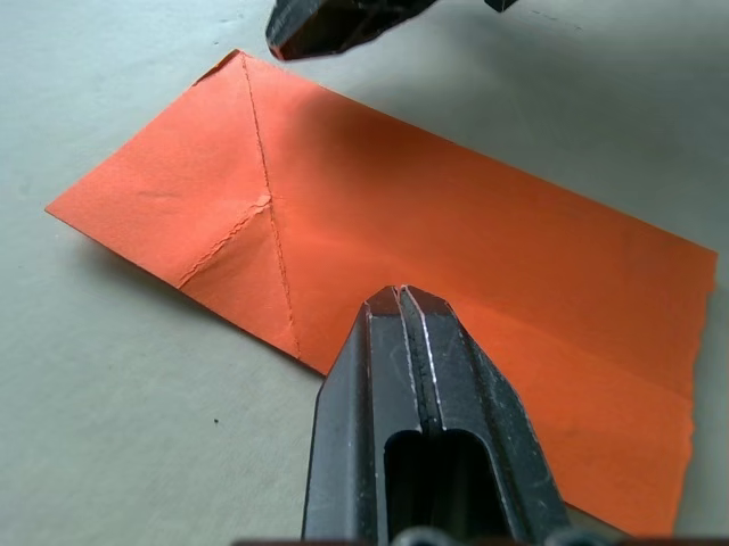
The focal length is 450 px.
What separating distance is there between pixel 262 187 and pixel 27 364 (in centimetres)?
6.4

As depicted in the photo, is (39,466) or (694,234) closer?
(39,466)

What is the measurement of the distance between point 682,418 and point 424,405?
0.068m

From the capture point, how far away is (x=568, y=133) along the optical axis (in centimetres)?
13.5

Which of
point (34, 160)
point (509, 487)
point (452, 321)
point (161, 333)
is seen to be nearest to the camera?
point (509, 487)

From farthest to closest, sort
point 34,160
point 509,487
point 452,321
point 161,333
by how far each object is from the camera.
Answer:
point 34,160 → point 161,333 → point 452,321 → point 509,487

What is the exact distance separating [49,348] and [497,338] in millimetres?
97

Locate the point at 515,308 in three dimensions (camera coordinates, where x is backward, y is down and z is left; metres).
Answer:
(-0.102, 0.009, -0.035)

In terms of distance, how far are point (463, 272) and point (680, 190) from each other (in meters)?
0.074

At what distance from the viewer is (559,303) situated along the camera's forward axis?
103mm

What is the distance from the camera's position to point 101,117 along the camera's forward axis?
127 millimetres

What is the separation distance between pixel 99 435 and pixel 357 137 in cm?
9.3

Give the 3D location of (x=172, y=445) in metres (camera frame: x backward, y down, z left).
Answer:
(-0.087, 0.035, 0.038)

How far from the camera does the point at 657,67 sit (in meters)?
0.153

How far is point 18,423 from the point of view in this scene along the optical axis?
0.289 ft

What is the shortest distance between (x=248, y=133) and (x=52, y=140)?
0.055m

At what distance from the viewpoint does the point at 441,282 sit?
4.11 inches

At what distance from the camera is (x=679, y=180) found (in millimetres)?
128

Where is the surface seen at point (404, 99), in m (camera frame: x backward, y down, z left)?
(-0.138, -0.053, -0.013)

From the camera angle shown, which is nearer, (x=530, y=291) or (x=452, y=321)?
(x=452, y=321)

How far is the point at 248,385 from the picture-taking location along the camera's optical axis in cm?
9.3

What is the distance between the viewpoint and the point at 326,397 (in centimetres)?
6.7
